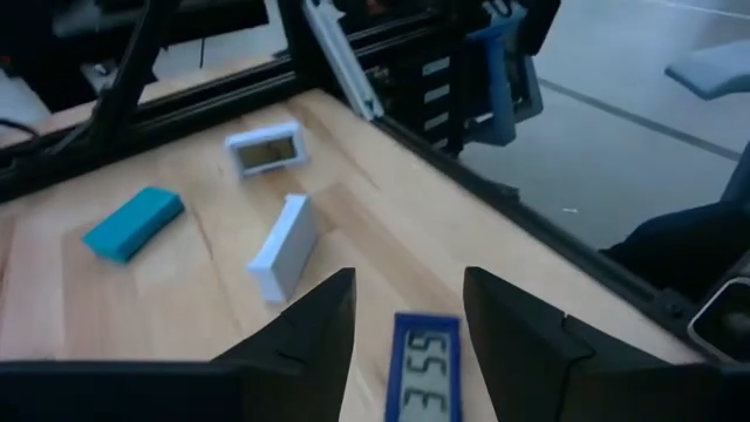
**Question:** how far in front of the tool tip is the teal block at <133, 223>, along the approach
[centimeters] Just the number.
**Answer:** 15.6

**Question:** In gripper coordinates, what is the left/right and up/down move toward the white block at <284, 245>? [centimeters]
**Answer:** left by 6.5 / down by 3.6

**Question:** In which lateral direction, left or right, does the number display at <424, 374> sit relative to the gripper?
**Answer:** right

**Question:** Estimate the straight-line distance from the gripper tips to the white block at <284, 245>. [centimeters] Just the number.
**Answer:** 12.7

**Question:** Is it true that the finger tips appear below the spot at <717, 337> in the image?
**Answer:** no

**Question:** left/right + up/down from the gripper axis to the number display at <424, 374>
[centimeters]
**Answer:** right by 1.1 / down by 7.5

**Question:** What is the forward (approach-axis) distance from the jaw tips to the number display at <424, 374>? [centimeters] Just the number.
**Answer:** 4.5

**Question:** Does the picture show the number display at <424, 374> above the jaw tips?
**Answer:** no

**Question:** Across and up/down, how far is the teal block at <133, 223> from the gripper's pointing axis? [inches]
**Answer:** left by 7.4 / down by 1.7

